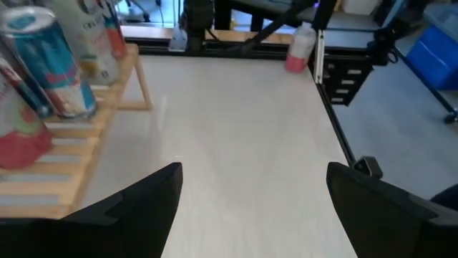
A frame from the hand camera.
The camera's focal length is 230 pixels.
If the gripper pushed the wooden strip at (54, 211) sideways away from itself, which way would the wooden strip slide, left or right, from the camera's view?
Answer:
left
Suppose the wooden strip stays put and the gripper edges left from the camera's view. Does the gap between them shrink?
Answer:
yes
